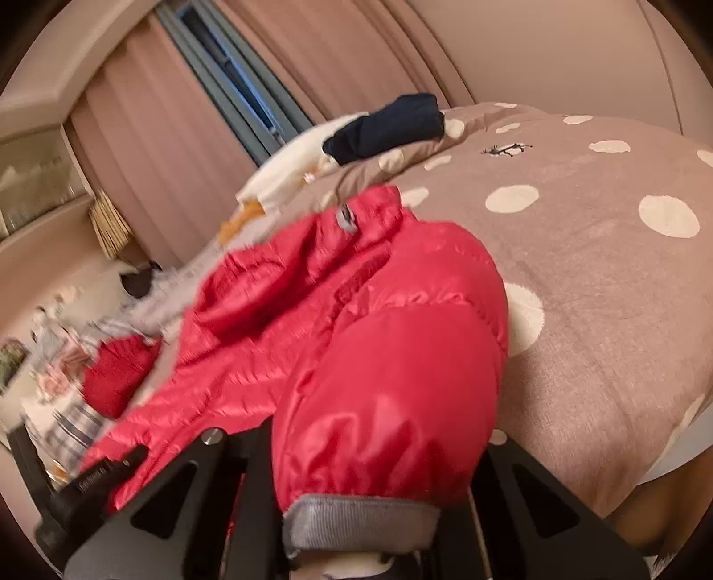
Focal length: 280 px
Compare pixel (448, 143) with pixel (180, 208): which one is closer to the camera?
pixel (448, 143)
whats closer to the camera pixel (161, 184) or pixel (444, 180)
pixel (444, 180)
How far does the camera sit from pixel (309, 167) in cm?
around 78 cm
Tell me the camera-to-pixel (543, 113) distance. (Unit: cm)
around 45 cm
